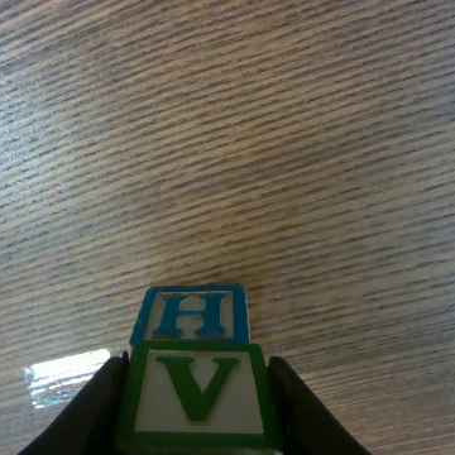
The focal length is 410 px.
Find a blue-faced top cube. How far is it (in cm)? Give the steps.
Location: (188, 314)
Edge pixels: (139, 316), (247, 313)
Size in the image = √((247 − 139)² + (316 − 313)²) = 108 px
Physical size ≈ 2.9 cm
Distance from the camera = focal length × physical size / size in the image = 410 × 2.9 / 108 = 11.0 cm
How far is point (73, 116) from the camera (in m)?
0.110
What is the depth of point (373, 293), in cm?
12.4
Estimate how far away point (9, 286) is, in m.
0.129
